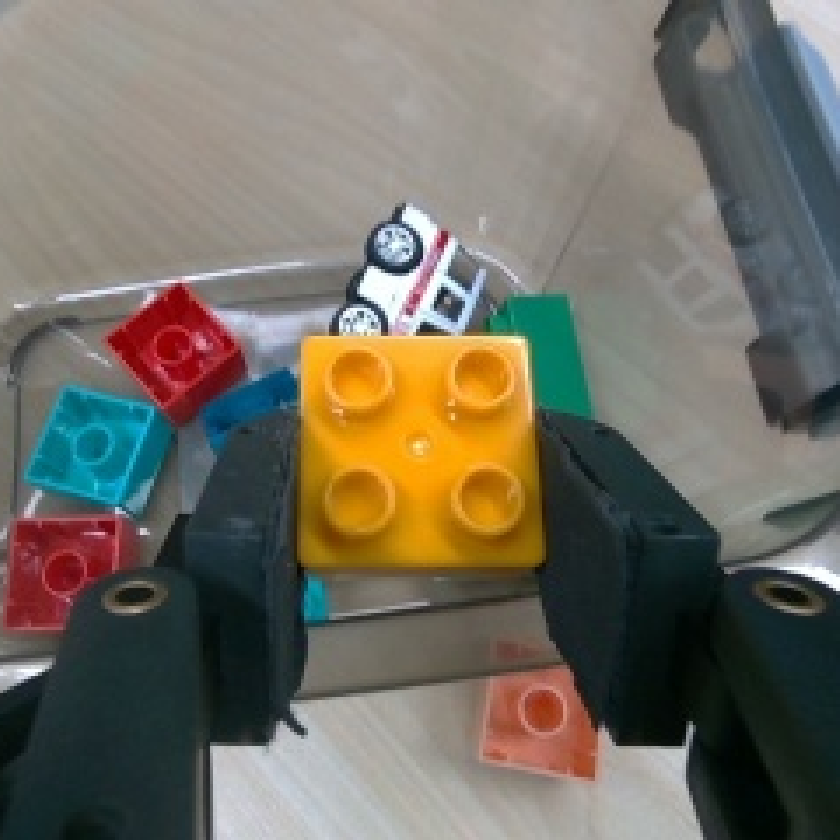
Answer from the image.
Would nudging the teal brick seen at (99, 442) leftward in the camera's view give it more room from the orange brick seen at (540, 719)?
yes
Which wording, closer to or farther from, turns 'the yellow brick seen at (418, 453) is ___ the lens than the teal brick seen at (99, 442)' into an incorrect statement?
farther from
Trimming the image from the top edge downward, which of the teal brick seen at (99, 442) or the orange brick seen at (540, 719) stays visible longer?
the orange brick
With a depth crop keeping only points closer than some threshold, which of the yellow brick seen at (418, 453) or the teal brick seen at (99, 442) could be kept while the other is removed?
the yellow brick
